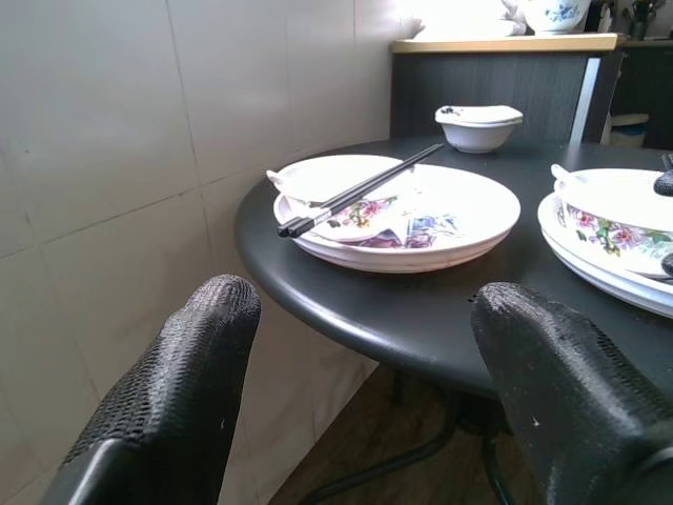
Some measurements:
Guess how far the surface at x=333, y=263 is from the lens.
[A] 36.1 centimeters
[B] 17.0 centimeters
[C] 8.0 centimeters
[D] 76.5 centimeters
A
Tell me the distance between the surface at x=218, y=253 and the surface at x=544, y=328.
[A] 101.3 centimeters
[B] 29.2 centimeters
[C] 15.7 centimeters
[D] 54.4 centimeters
D
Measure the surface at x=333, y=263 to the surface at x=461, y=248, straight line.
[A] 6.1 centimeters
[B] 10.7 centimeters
B
